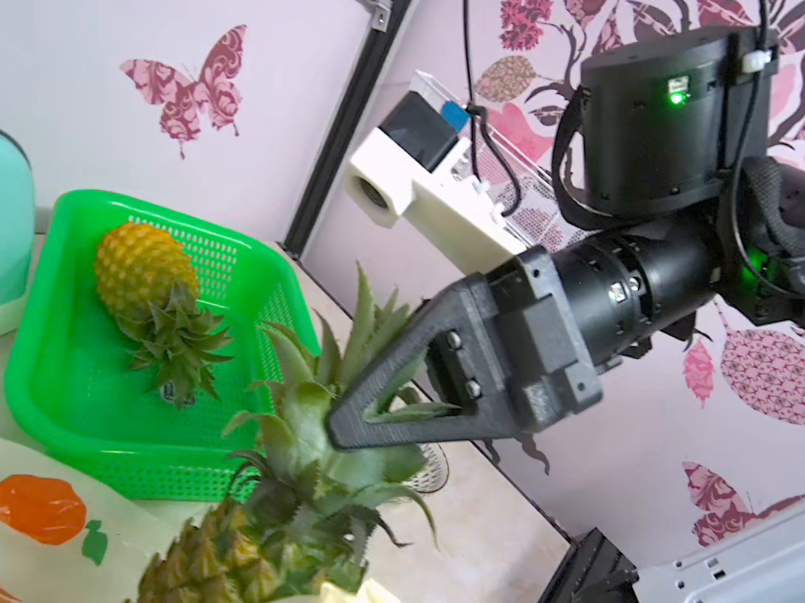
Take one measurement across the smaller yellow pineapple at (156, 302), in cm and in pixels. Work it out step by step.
Real size ~ 19.9 cm
Edge pixels: (120, 226), (198, 388)
Size in the image = sqrt((198 - 120)**2 + (388 - 226)**2) = 180 px
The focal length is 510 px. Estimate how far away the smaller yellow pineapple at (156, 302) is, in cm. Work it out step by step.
Distance = focal length * real size / size in the image = 510 * 19.9 / 180 = 56.4 cm
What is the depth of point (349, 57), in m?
0.838
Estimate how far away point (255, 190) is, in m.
0.879
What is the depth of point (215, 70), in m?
0.697
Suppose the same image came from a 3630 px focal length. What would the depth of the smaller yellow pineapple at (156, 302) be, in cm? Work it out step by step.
Distance = focal length * real size / size in the image = 3630 * 19.9 / 180 = 401.3 cm
